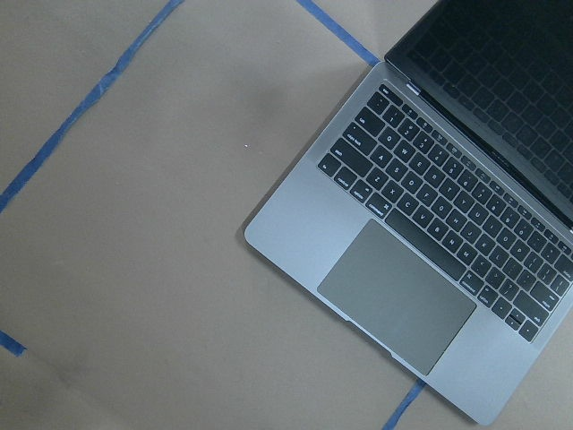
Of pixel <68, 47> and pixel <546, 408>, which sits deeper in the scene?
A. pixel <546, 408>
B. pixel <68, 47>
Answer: A
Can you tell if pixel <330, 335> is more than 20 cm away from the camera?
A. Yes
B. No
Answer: A
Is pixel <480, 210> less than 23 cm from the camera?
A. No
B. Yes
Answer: A
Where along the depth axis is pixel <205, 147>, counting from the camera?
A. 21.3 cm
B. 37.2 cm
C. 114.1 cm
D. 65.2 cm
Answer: B
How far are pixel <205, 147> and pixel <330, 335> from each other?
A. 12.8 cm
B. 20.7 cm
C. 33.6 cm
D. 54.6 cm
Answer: B
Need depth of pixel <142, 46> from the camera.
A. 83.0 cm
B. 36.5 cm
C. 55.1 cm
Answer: B
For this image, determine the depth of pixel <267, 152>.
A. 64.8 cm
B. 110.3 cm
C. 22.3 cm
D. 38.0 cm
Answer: D
